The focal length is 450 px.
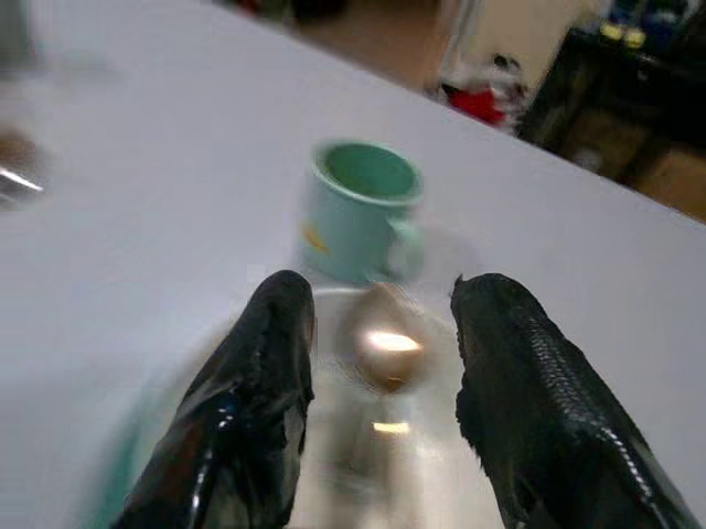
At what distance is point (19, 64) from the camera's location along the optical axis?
448 millimetres

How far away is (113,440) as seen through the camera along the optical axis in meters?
0.216

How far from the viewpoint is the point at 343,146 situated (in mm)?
326

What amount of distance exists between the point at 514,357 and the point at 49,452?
22.9 centimetres

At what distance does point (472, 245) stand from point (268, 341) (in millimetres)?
353

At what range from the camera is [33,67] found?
1.503ft

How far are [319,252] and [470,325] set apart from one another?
0.739ft

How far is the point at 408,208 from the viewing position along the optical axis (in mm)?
299

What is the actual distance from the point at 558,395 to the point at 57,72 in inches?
22.24

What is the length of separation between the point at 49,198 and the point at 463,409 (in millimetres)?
347

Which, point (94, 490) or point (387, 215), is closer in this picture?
point (94, 490)

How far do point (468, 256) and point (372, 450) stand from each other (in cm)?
21.4

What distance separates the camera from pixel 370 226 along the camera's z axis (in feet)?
0.957

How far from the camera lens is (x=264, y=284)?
0.088 metres

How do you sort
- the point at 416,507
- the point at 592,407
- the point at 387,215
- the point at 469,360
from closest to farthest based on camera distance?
the point at 592,407
the point at 469,360
the point at 416,507
the point at 387,215

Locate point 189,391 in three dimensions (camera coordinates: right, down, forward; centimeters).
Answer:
(-2.4, 1.9, 6.6)

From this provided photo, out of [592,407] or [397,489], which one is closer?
[592,407]

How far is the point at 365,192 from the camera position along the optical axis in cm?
33.3

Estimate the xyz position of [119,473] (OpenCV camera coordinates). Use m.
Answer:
(-0.108, 0.099, 0.206)

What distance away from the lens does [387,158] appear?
32.2 centimetres

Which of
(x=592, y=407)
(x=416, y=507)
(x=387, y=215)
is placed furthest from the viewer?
(x=387, y=215)

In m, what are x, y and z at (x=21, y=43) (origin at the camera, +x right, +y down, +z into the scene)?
(-0.329, -0.215, 0.445)

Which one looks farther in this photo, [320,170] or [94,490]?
[320,170]
